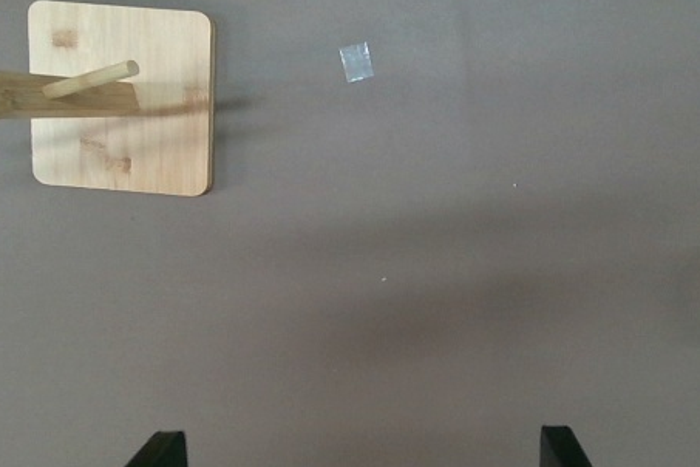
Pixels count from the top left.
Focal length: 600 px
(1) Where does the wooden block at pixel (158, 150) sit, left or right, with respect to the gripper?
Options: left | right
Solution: left
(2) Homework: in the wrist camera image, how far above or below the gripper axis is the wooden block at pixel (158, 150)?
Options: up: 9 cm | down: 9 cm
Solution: up: 9 cm
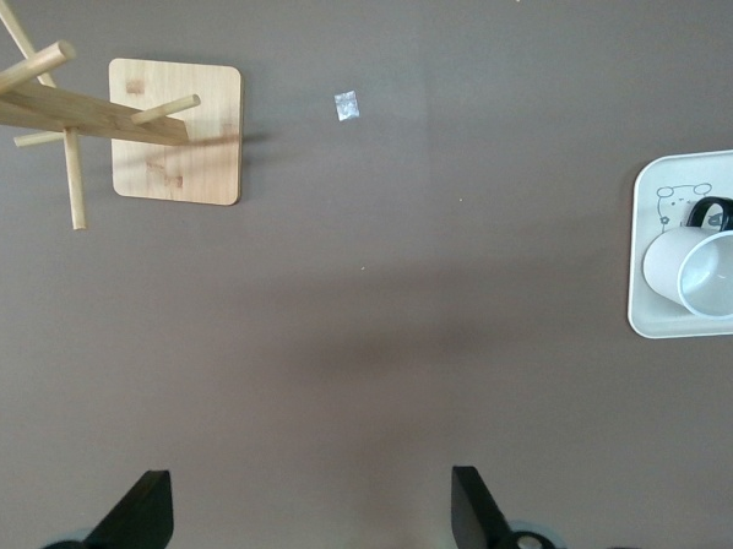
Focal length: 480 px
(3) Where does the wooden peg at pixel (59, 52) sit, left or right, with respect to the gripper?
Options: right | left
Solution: left
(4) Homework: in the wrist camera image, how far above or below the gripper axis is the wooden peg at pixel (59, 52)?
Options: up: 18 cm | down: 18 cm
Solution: up: 18 cm
